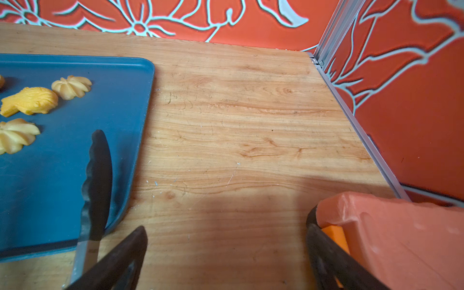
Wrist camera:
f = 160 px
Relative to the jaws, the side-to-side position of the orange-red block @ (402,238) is 4.7 inches to the right.
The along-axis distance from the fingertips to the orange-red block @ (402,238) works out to 0.4 inches.
